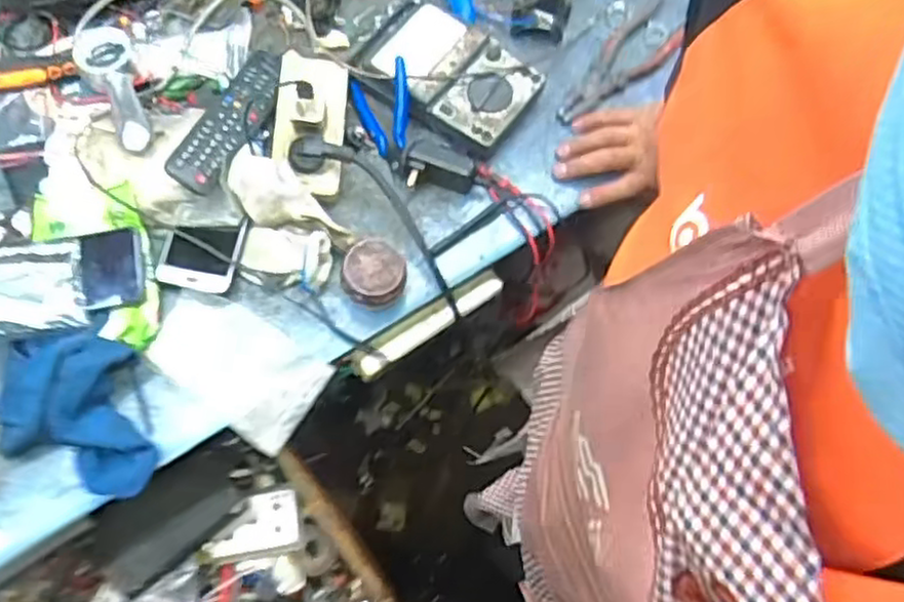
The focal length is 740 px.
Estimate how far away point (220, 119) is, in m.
0.74
